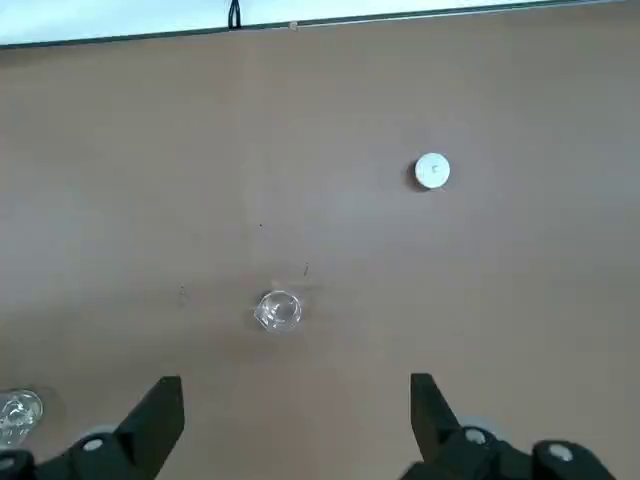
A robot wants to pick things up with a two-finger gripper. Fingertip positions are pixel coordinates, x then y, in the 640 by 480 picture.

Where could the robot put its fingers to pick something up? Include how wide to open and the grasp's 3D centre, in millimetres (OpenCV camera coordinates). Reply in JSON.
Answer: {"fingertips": [[255, 297], [306, 318]], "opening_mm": 85, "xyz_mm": [-62, 103, 599]}

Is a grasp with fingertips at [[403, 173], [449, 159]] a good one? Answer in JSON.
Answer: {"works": true}

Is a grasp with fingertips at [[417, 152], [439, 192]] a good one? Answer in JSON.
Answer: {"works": true}

